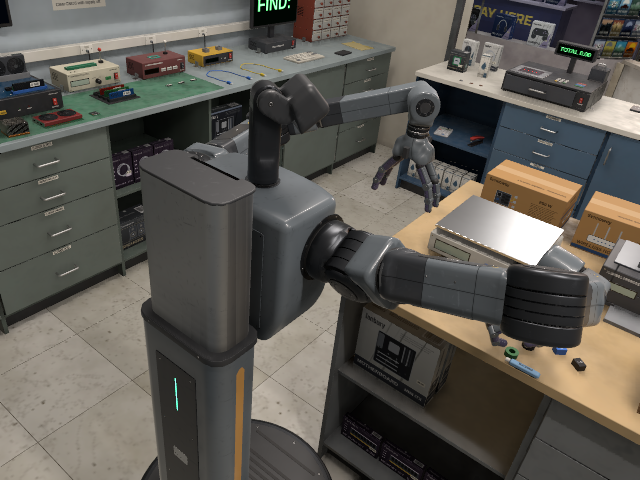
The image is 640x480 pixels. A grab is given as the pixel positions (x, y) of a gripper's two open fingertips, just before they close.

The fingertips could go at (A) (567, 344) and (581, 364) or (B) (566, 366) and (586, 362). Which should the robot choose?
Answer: B

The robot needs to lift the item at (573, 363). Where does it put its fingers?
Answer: [[566, 359], [590, 371]]

